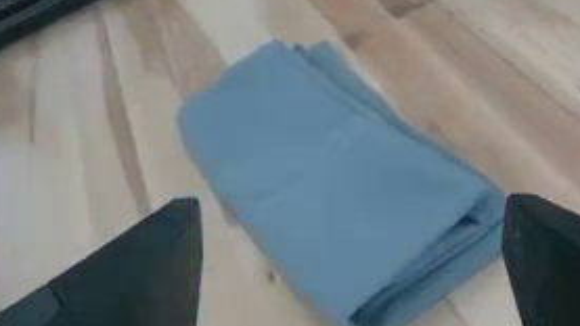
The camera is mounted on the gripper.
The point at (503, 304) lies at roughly 13 inches from the camera.
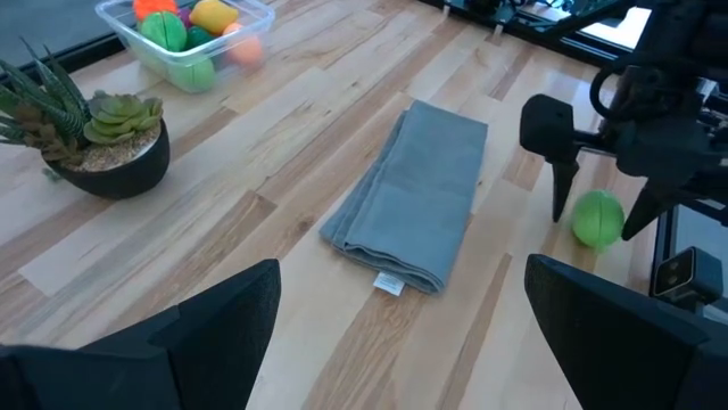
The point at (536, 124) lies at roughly 13 inches from the camera.
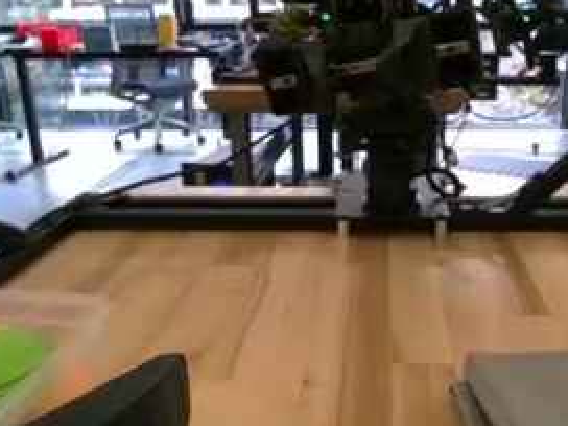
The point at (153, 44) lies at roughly 176 inches from the camera.
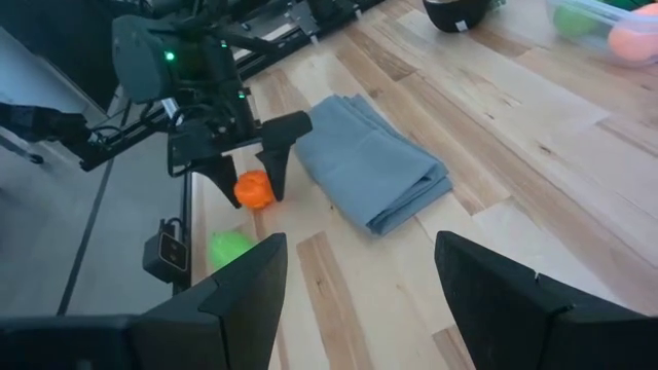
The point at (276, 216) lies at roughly 17 inches from the camera.
